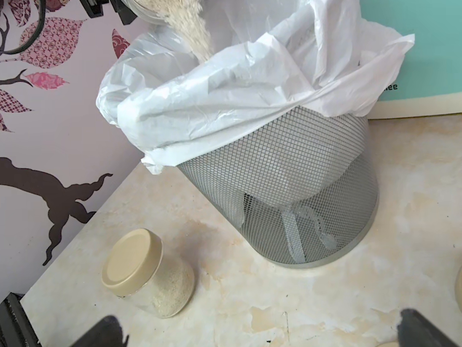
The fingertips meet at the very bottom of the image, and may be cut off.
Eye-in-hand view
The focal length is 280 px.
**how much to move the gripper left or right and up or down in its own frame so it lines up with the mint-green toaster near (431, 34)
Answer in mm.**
221 right, 68 up

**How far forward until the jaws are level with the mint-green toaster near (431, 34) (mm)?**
344

